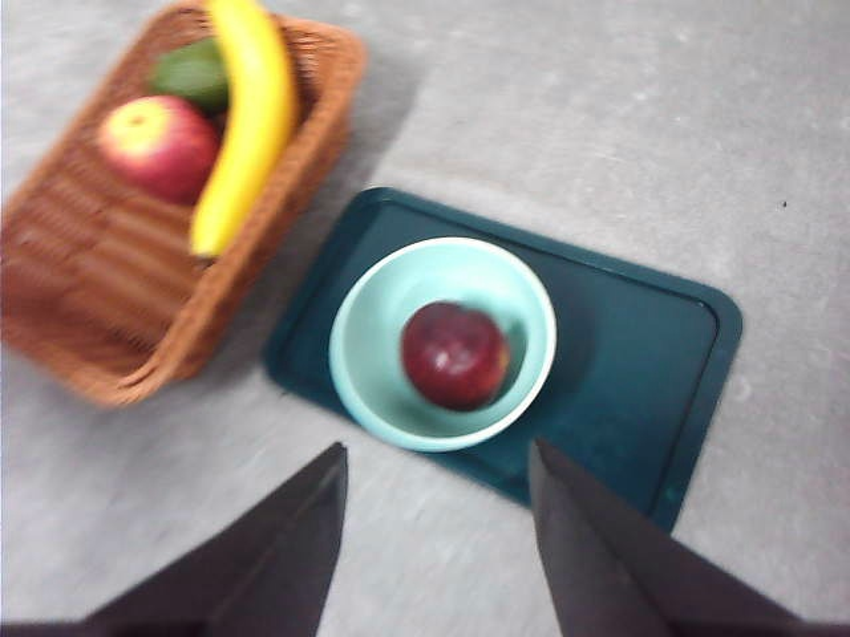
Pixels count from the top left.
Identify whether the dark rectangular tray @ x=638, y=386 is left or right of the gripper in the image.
right

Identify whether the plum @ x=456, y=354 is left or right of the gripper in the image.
right

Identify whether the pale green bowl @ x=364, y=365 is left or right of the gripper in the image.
left

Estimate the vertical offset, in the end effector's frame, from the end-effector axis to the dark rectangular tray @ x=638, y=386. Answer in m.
0.090 meters down

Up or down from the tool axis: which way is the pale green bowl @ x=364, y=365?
down

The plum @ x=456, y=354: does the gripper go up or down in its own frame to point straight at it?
down

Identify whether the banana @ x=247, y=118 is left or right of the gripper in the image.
left

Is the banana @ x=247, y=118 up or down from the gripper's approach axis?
up

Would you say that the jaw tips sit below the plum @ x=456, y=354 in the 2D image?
yes

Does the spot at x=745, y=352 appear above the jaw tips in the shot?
yes

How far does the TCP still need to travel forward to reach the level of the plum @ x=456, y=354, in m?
0.181 meters

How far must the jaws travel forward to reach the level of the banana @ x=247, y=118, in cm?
32.4 centimeters

